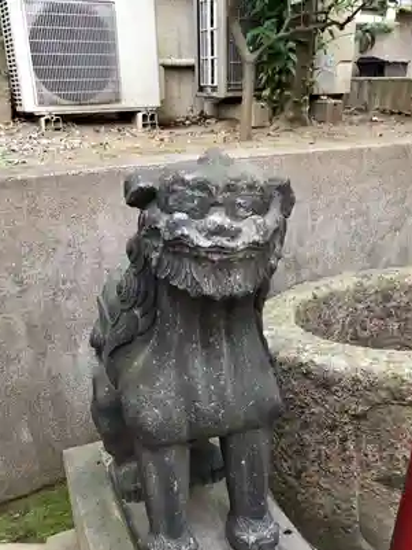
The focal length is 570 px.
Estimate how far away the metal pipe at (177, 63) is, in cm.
306.6
